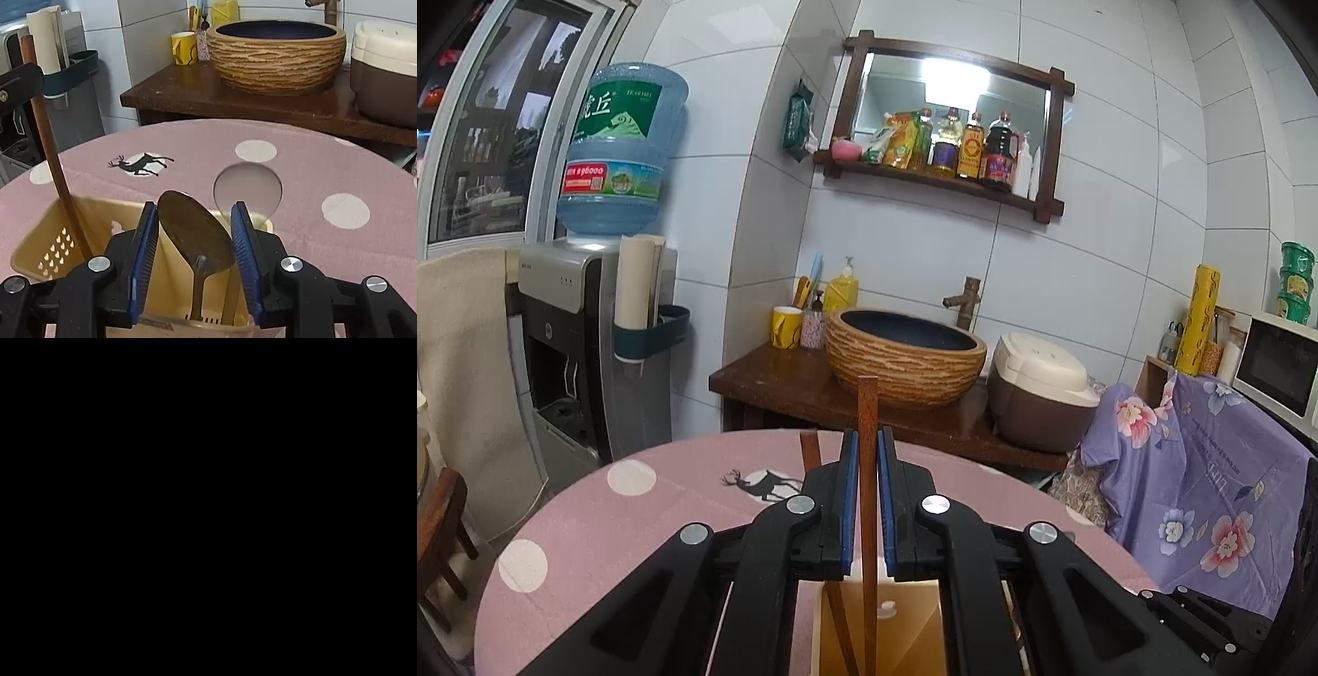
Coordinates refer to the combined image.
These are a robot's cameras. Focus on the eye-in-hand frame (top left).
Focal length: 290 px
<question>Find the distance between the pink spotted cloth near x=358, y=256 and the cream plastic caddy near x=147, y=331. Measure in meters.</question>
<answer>0.261 meters</answer>
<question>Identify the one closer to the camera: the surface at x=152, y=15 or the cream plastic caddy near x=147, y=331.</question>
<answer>The cream plastic caddy near x=147, y=331</answer>
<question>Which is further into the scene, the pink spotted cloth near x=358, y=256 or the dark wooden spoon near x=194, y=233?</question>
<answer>The pink spotted cloth</answer>
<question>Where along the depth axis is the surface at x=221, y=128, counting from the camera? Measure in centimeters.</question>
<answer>55.8 centimeters</answer>
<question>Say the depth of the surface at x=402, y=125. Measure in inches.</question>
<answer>19.6 inches</answer>
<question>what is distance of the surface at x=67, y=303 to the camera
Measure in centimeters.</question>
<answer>6.2 centimeters</answer>
